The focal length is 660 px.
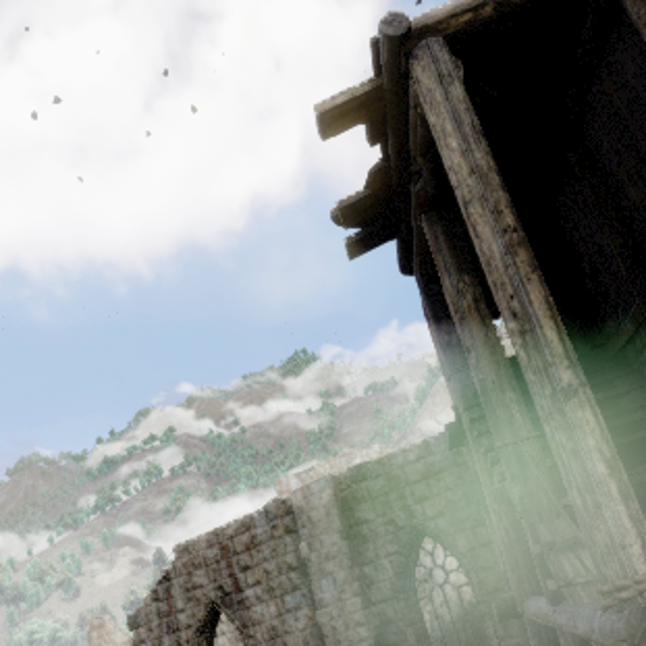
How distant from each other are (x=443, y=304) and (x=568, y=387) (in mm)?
5349

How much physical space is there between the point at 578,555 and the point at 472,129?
3.97m

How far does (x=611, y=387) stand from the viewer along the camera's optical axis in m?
9.10

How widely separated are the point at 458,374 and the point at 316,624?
10.2m

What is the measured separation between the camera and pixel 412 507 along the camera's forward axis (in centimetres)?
1615

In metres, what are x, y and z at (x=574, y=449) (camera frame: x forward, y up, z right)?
(4.59, -0.89, 1.77)

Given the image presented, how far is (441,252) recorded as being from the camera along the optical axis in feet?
26.3

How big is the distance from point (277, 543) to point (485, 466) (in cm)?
1039

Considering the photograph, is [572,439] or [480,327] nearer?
[572,439]

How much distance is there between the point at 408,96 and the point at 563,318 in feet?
14.7

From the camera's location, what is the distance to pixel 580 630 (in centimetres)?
536

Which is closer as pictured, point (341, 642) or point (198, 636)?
point (341, 642)

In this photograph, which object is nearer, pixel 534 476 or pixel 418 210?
pixel 534 476

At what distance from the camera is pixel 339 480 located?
1746 centimetres

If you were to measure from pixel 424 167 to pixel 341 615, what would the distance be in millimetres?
12480

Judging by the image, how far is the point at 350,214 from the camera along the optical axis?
9073 mm

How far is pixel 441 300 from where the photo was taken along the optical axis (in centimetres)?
1010

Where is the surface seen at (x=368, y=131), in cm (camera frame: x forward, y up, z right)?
(771, 222, 55)

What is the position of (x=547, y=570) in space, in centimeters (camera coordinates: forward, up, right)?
(643, -242, 221)

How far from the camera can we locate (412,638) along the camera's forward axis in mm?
15439

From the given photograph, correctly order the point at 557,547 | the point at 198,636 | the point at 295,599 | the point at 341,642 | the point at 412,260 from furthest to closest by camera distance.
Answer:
the point at 198,636, the point at 295,599, the point at 341,642, the point at 412,260, the point at 557,547

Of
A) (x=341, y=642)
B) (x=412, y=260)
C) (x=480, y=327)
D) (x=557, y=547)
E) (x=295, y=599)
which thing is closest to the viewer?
(x=557, y=547)

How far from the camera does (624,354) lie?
8.93 m
